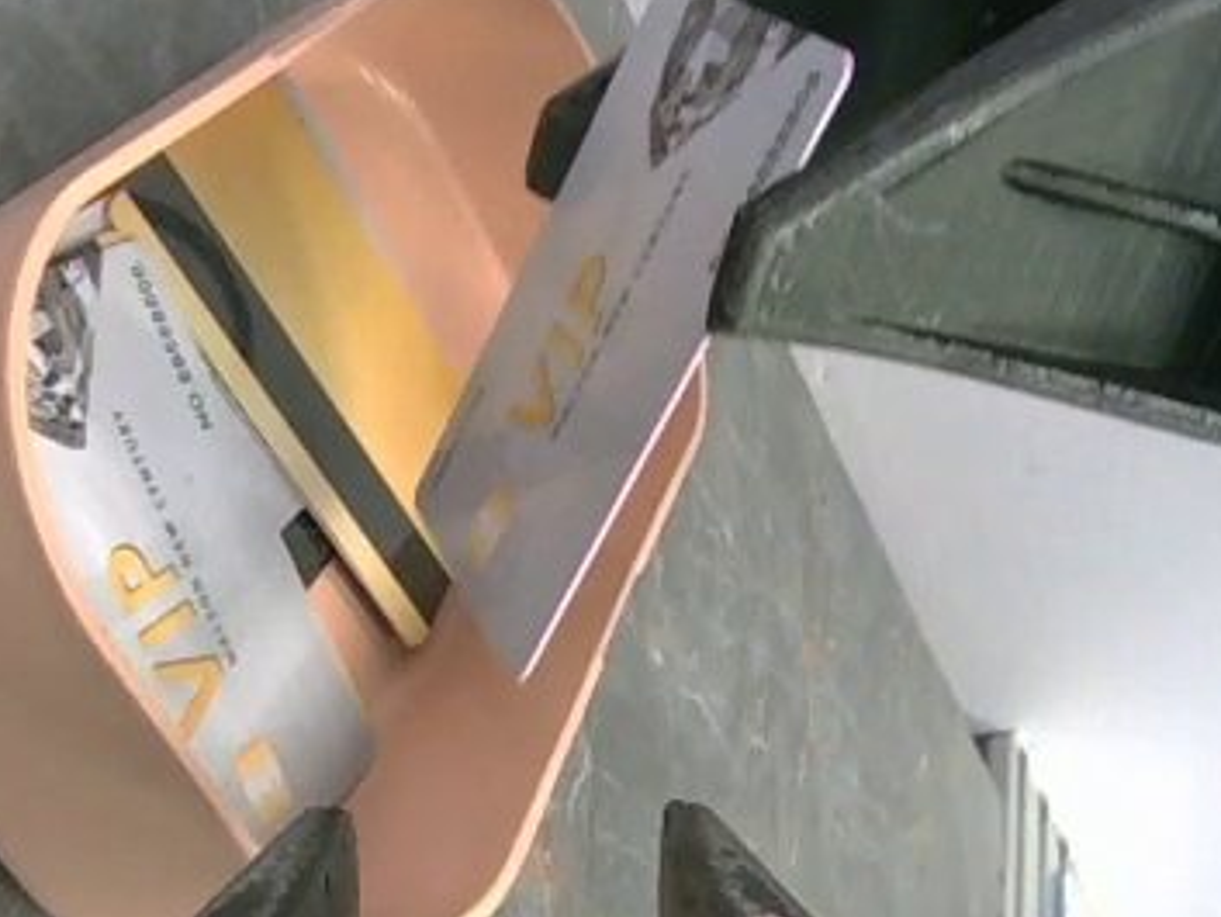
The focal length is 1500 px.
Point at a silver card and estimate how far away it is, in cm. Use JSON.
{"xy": [728, 81], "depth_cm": 18.2}
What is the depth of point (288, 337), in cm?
23.8
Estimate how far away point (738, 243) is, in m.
0.167
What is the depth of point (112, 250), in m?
0.207
